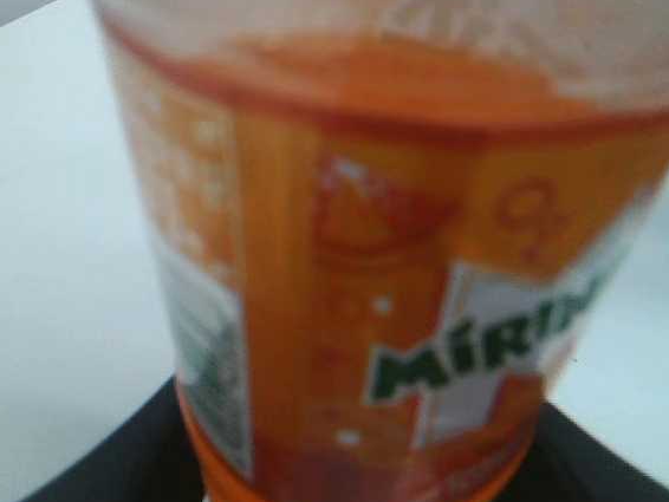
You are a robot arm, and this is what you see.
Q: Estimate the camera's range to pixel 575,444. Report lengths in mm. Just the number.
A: 87
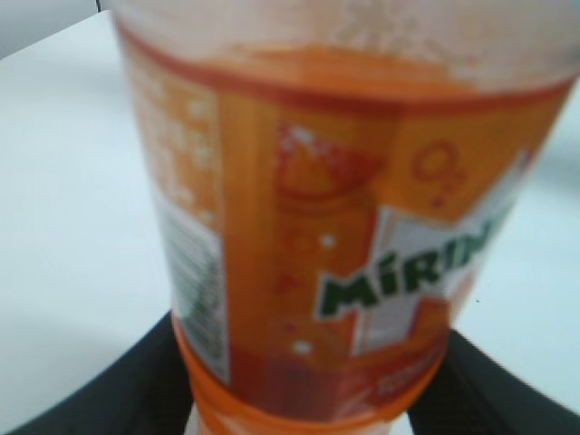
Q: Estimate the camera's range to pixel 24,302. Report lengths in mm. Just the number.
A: 206
